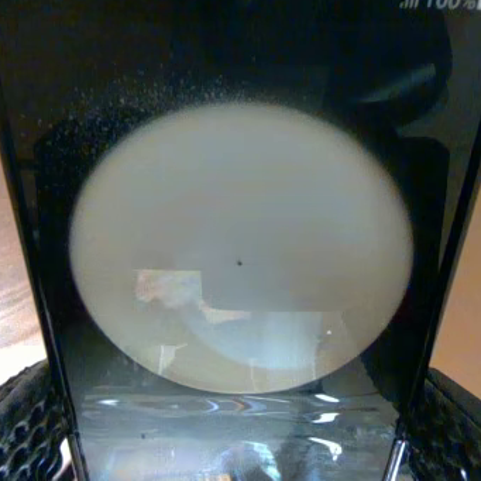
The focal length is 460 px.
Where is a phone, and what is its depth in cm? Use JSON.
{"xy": [246, 116], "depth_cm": 6.6}
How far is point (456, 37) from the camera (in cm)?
6.1
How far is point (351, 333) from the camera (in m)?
0.08
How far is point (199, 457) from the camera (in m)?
0.10
